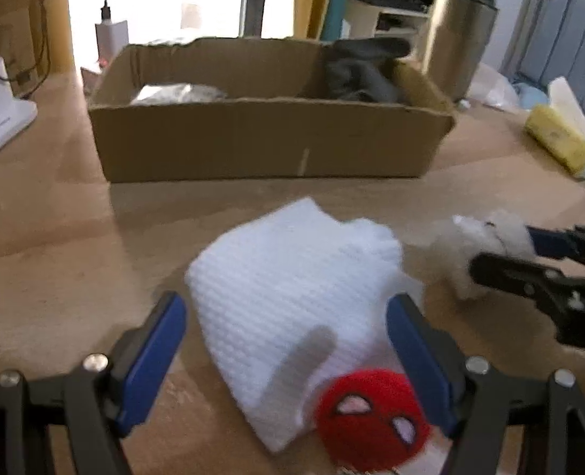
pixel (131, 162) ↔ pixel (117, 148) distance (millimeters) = 15
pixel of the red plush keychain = (374, 413)
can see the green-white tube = no
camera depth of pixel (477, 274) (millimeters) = 158
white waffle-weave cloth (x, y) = (291, 296)
